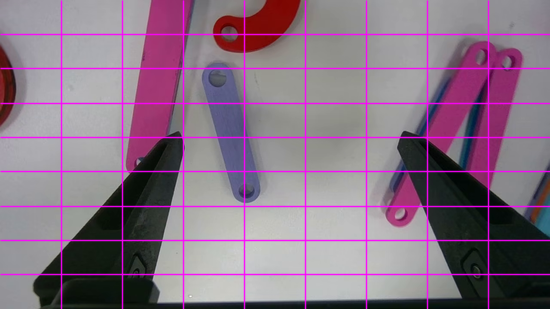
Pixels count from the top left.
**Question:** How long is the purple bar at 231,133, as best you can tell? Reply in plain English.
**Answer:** around 8.8 cm

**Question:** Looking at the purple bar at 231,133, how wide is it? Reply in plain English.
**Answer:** Roughly 1.8 cm.

